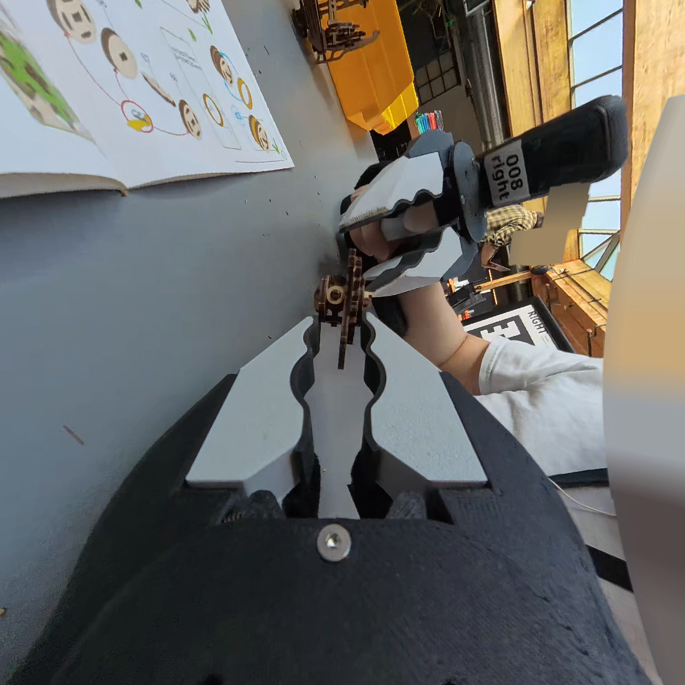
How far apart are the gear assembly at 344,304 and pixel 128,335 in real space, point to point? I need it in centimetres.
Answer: Around 8.1 centimetres.
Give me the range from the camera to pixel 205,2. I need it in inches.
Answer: I'd estimate 6.5 inches.
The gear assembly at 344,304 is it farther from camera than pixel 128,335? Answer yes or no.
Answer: yes
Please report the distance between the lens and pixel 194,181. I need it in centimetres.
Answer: Estimated at 12.7 centimetres.
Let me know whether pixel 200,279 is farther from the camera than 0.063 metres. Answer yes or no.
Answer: yes
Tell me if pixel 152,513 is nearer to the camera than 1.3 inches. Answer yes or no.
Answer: no
